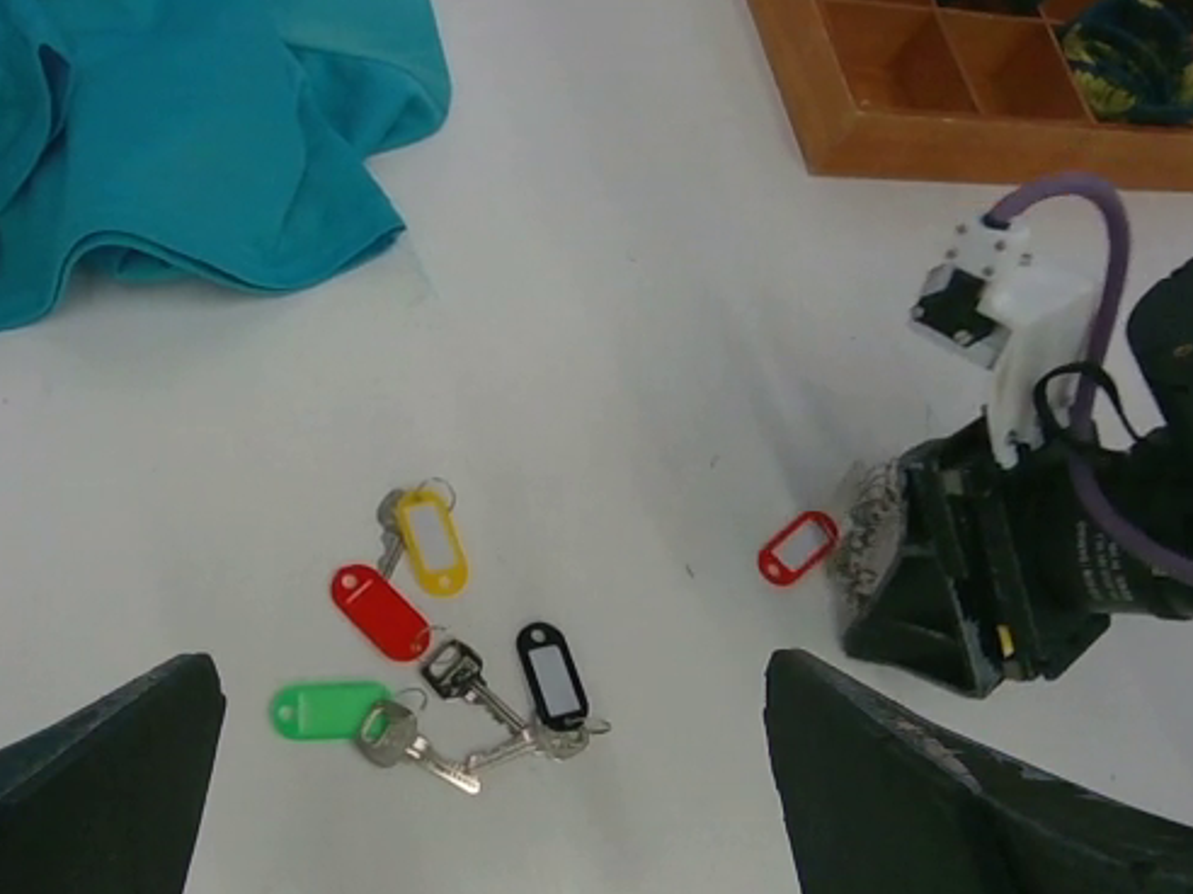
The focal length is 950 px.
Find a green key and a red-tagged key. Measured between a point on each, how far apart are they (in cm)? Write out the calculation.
Green key: pixel (306, 708), depth ≈ 36.4 cm
Red-tagged key: pixel (377, 609), depth ≈ 38.5 cm
Gap across the image ≈ 4.4 cm
Depth gap = 38.5 - 36.4 = 2.1 cm
Distance = √(gap across the image² + depth gap²) = √(4.4² + 2.1²) = 4.9 cm
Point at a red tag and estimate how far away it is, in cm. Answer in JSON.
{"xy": [808, 539], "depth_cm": 45.5}
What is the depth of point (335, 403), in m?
0.420
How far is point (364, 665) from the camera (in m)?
0.380
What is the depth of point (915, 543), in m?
0.359
